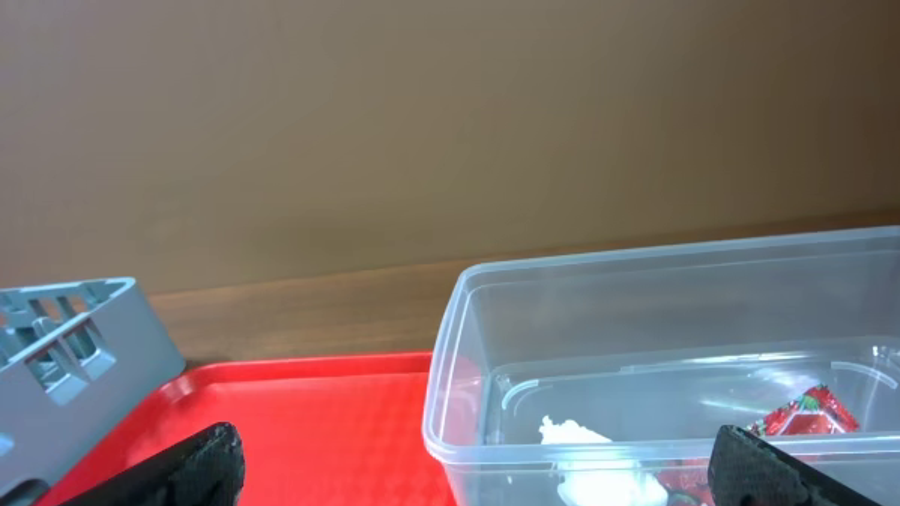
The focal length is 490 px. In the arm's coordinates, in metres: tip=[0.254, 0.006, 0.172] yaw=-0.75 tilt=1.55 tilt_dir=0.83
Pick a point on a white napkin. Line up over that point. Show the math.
White napkin: pixel (612, 494)
Going straight down, the gripper lands: below the picture
Offset right in the picture ≈ 0.047 m
Offset up in the picture ≈ 0.100 m
Picture right, in the arm's axes = (cos(yaw), sin(yaw)) = (cos(-0.75), sin(-0.75)) = (0.732, -0.682)
Picture up, in the arm's axes = (-sin(yaw), cos(yaw)) = (0.682, 0.732)
Move = offset right × picture right + offset up × picture up = 0.047 × (0.732, -0.682) + 0.100 × (0.682, 0.732) = (0.103, 0.041) m
Target = tip + move = (0.254, 0.006) + (0.103, 0.041) = (0.357, 0.047) m
Distance to move = √(0.103² + 0.041²) = 0.111 m
Lined up before moving (within 0.02 m)? 0.111 ≥ 0.02, so no
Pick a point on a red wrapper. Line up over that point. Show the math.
Red wrapper: pixel (813, 413)
Going straight down, the gripper lands: below the picture
Offset right in the picture ≈ 0.183 m
Offset up in the picture ≈ 0.160 m
Picture right, in the arm's axes = (cos(yaw), sin(yaw)) = (cos(-0.75), sin(-0.75)) = (0.732, -0.682)
Picture up, in the arm's axes = (-sin(yaw), cos(yaw)) = (0.682, 0.732)
Move = offset right × picture right + offset up × picture up = 0.183 × (0.732, -0.682) + 0.160 × (0.682, 0.732) = (0.243, -0.008) m
Target = tip + move = (0.254, 0.006) + (0.243, -0.008) = (0.497, -0.002) m
Distance to move = √(0.243² + (-0.008)²) = 0.243 m
Lined up before moving (within 0.02 m)? 0.243 ≥ 0.02, so no
